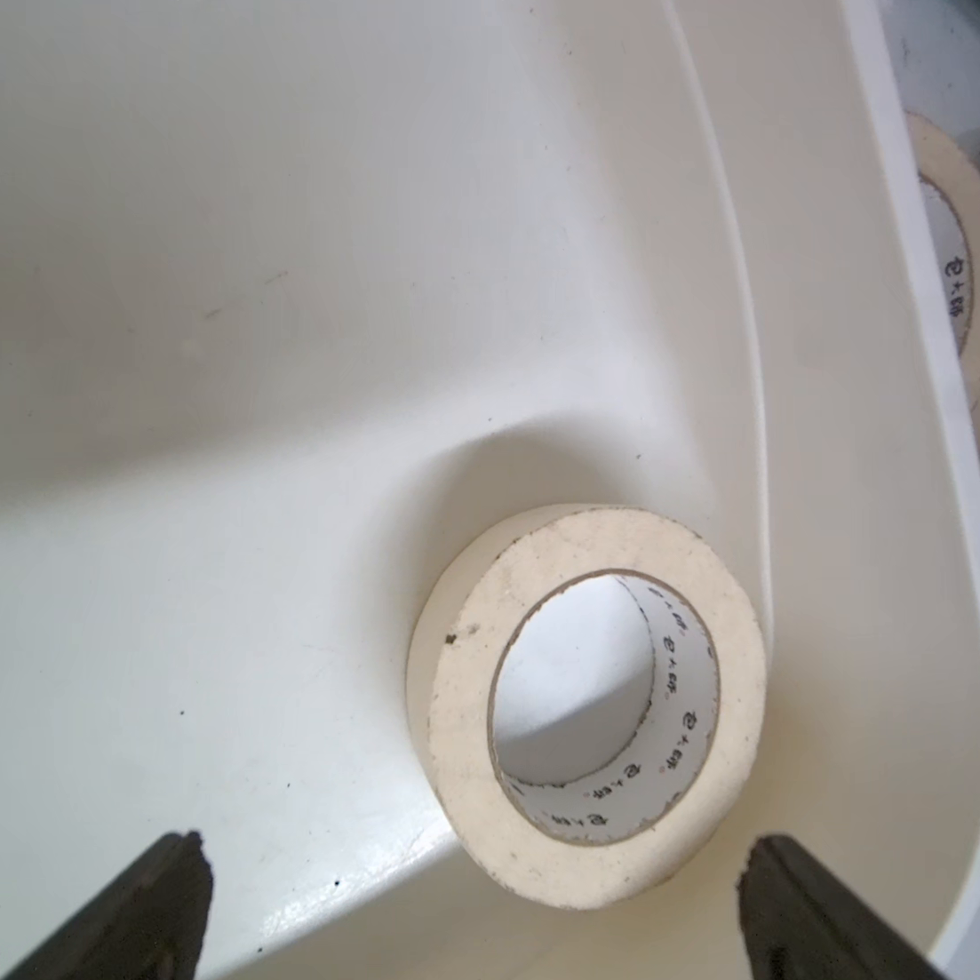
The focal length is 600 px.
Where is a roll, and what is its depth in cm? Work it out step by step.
Pixel: (584, 839)
Edges: (424, 765), (761, 630)
Span in pixels = sqrt((761 - 424)^2 + (765 - 630)^2) = 363 px
Actual span: about 11.4 cm
Depth = focal length * actual span / span in pixels = 600 * 11.4 / 363 = 18.8 cm
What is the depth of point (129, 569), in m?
0.174
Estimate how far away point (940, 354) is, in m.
0.149
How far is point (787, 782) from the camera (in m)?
0.192
